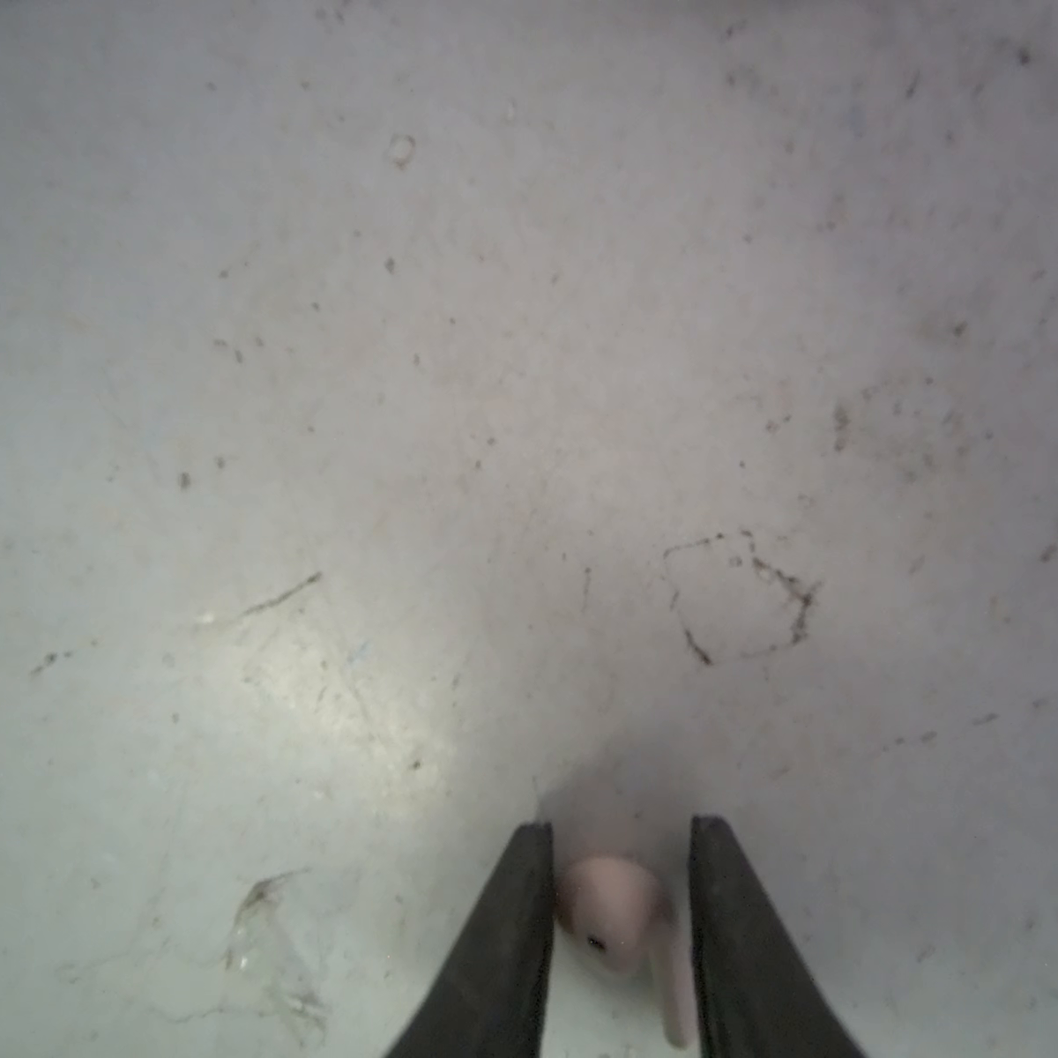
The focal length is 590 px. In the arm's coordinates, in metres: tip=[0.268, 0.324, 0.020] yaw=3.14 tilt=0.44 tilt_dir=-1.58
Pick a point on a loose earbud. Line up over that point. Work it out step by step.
Loose earbud: pixel (606, 902)
Going straight down, the gripper lands at: (620, 844)
Offset right in the image ≈ -0.002 m
Offset up in the image ≈ -0.007 m
Image right, in the arm's axes = (cos(yaw), sin(yaw)) = (cos(3.14), sin(3.14)) = (-1.000, 0.002)
Image up, in the arm's axes = (-sin(yaw), cos(yaw)) = (-0.002, -1.000)
Move = offset right × image right + offset up × image up = -0.002 × (-1.000, 0.002) + (-0.007) × (-0.002, -1.000) = (0.002, 0.007) m
New position = tip + move = (0.268, 0.324) + (0.002, 0.007) = (0.270, 0.331) m
Distance to move = √(0.002² + 0.007²) = 0.007 m
Lined up before moving (within 0.02 m)? 0.007 < 0.02, so yes
